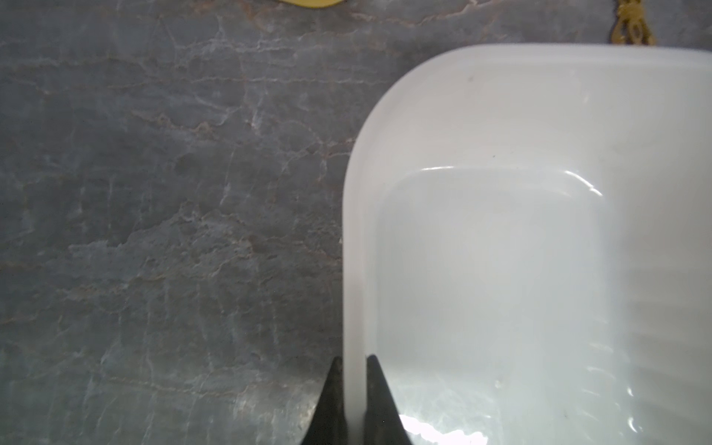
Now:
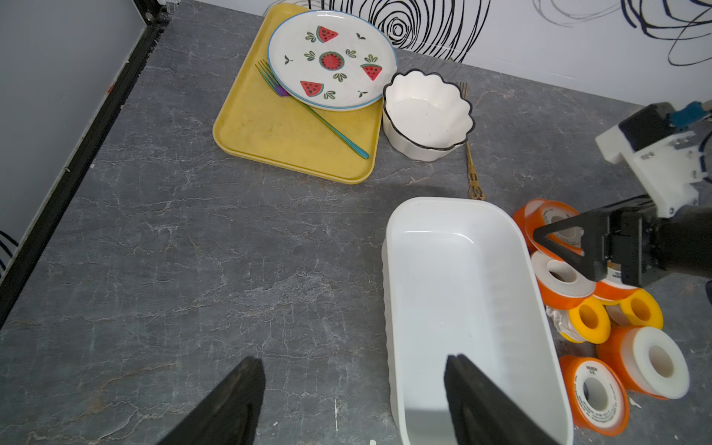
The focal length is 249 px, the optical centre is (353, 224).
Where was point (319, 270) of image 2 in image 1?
[229, 210]
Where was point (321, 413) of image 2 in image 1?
out of view
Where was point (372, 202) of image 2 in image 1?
[366, 57]
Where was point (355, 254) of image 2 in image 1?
[314, 177]
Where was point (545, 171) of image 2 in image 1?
out of view
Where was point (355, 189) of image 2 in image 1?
[327, 24]
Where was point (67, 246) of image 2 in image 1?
out of view
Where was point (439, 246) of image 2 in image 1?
[519, 167]
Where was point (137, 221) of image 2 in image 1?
out of view
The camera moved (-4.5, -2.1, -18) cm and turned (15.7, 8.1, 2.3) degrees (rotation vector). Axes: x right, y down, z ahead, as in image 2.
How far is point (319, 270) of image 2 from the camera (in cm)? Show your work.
Match in image 1: (229, 210)
Lens distortion: small
With the camera's turn undone = (229, 210) rotated by (-15.7, -8.1, -2.3) degrees = (178, 287)
Shift in x = 178 - 319 = -141 px
Pixels from centre = 178 - 353 = -175 px
Depth = (focal length * move right - pixels from centre * move ahead) / shift = (249 * (-4.5) - (-175) * (-18)) / (-141) = (-1120.5 - 3150) / (-141) = -4270.5 / (-141) = 30.3 cm
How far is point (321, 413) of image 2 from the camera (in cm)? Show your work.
Match in image 1: out of view, so can't triangulate
Depth by eye: about 25.3 cm
